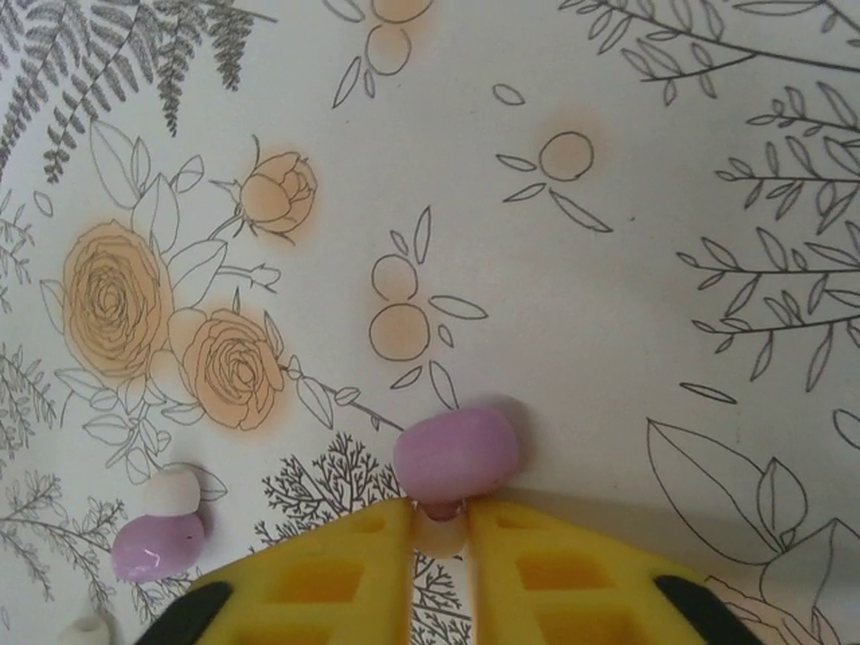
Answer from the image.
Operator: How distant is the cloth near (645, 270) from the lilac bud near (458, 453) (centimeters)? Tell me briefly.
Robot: Looks like 4.2 centimeters.
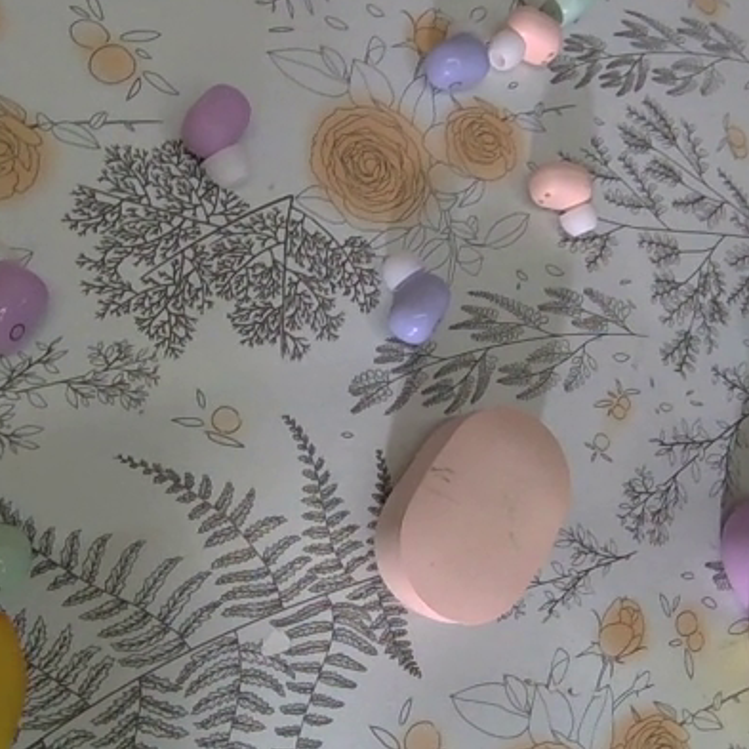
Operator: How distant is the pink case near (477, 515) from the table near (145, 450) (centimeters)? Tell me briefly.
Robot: Looks like 8.5 centimeters.
